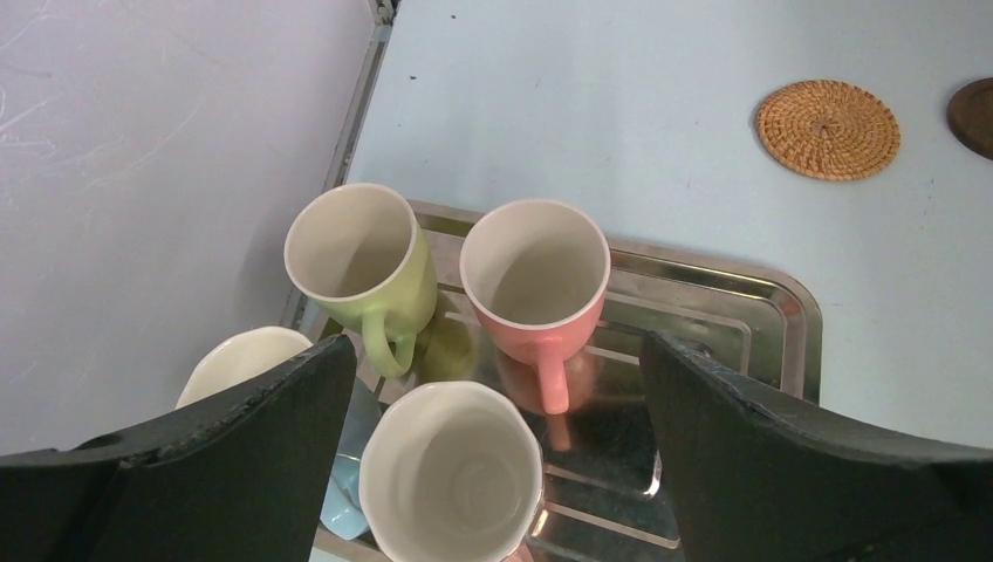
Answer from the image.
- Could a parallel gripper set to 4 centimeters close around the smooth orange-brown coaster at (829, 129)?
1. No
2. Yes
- 1
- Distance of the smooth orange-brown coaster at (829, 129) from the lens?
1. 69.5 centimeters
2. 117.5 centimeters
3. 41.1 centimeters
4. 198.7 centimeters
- 3
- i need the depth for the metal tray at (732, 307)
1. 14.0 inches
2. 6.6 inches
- 1
